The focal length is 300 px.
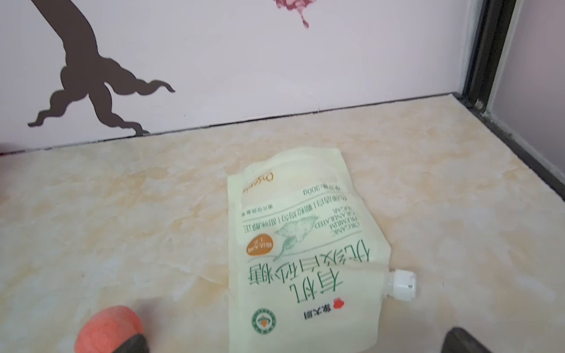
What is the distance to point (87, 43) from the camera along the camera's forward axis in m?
0.466

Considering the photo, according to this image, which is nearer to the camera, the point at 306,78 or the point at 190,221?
the point at 190,221

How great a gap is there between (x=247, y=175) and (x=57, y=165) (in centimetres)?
31.1

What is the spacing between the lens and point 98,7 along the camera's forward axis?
0.441 m

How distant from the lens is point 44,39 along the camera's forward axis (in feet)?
1.517

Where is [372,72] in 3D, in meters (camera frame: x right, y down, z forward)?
(0.146, -0.158, 0.481)

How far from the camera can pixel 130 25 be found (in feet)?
1.489

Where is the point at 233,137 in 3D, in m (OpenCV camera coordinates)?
(-0.070, -0.053, 0.442)

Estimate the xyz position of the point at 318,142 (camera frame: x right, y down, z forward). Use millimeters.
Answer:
(49, -43, 401)

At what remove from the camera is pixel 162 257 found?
0.291 metres

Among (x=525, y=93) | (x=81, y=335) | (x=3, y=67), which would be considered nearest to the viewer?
(x=81, y=335)

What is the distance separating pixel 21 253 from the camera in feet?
1.061

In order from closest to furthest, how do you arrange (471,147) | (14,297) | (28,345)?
(28,345) < (14,297) < (471,147)

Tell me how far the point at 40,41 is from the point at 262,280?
48.6 cm

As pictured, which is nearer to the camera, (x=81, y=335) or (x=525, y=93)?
(x=81, y=335)

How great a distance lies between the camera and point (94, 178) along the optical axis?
1.353 ft

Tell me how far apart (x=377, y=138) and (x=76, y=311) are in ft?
1.166

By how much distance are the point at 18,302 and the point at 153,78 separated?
0.331 metres

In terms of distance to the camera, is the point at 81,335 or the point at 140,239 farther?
the point at 140,239

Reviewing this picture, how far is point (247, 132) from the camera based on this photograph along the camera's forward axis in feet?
1.461

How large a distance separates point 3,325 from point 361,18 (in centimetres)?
52.0

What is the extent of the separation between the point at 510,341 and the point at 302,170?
20.7cm

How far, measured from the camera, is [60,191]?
399 mm
